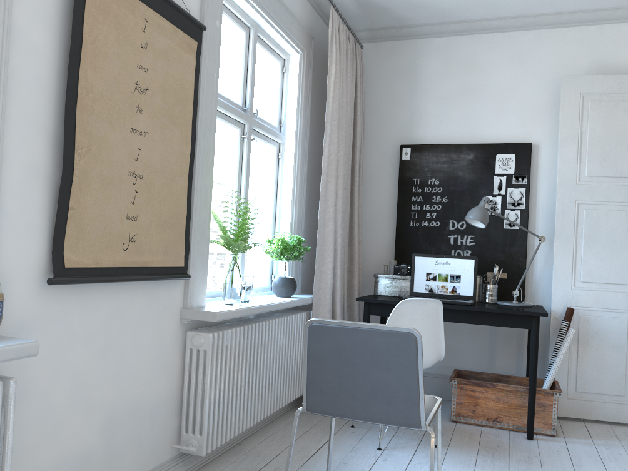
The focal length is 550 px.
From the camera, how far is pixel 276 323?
3.14 meters

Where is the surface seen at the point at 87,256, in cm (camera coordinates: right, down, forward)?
(-77, 7, 189)

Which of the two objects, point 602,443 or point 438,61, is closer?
point 602,443

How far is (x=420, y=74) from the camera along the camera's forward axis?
14.2 ft

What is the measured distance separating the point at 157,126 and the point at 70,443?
1201 millimetres

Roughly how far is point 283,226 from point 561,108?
2.07 meters

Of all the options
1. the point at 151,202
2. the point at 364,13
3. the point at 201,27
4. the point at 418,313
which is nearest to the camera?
the point at 151,202

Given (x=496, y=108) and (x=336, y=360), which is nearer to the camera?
(x=336, y=360)

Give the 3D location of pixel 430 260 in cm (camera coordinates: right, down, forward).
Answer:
(81, 17, 385)

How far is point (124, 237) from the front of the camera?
205 centimetres

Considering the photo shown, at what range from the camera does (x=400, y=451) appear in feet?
9.65

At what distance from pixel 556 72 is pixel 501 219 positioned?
112cm

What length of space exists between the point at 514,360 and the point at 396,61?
2.44 metres

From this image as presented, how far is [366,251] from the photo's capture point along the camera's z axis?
4.40 m

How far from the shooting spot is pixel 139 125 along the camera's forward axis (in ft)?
6.88

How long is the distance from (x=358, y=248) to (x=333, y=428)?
184cm

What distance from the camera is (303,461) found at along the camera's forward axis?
8.92 ft

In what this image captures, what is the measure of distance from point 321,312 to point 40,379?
2.11 m

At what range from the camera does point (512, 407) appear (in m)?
3.41

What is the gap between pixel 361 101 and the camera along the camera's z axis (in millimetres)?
4325

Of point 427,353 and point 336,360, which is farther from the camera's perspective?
point 427,353

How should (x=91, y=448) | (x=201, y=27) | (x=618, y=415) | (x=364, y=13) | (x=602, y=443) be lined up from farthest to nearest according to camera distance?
(x=364, y=13)
(x=618, y=415)
(x=602, y=443)
(x=201, y=27)
(x=91, y=448)

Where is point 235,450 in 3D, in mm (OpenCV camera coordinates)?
(-402, 1103, 2825)
